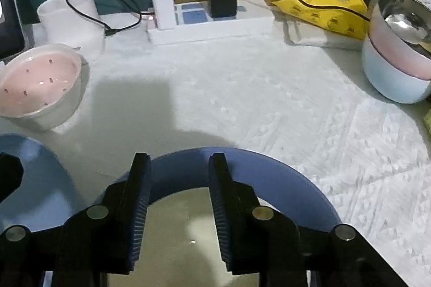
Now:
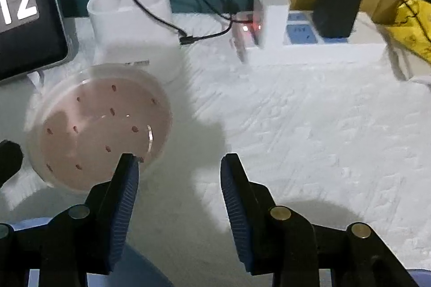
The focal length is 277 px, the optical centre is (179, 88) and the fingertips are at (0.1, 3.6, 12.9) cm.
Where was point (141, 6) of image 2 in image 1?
[72, 7]
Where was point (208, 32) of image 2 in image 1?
[127, 25]
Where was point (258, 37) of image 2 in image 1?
[157, 21]
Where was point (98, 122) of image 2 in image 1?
[41, 86]
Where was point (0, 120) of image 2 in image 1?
out of view
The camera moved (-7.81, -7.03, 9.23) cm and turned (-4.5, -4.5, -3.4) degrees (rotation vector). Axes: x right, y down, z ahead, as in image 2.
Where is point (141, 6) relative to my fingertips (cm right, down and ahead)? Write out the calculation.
Match in image 1: (72, 7)
Lens distortion: too large to triangulate
Depth by eye ≈ 26.3 cm
Right of the camera ≈ -3.7 cm
Down from the camera ≈ -8.1 cm
Offset = (right, down, depth) − fingertips = (-3.7, -8.1, 26.3) − (0.1, 3.6, 12.9) = (-3.8, -11.7, 13.4) cm
Would the fingertips close on that exact spot? no
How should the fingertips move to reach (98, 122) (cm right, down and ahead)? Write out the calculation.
Match in image 1: (41, 86)
Lens distortion: noticeable, but triangulation still works here
With the camera's turn undone = (41, 86) rotated by (4.5, 4.5, 3.4) degrees = (68, 57)
Parallax in y = 57 − 122 = -65 px
Pixels from centre = 57 − 88 = -31 px
Depth = (focal length × move down − pixels from centre × move ahead) ÷ parallax = (277 × (-7.03) − (-31) × 9.23) ÷ (-65) = (-1947.31 − (-286.13)) ÷ (-65) = -1661.18 ÷ (-65) = 25.6 cm
Right of the camera ≈ -7.7 cm
Down from the camera ≈ 3.3 cm
Offset = (right, down, depth) − fingertips = (-7.7, 3.3, 25.6) − (0.1, 3.6, 12.9) = (-7.8, -0.3, 12.7) cm
Would the fingertips close on that exact spot? no
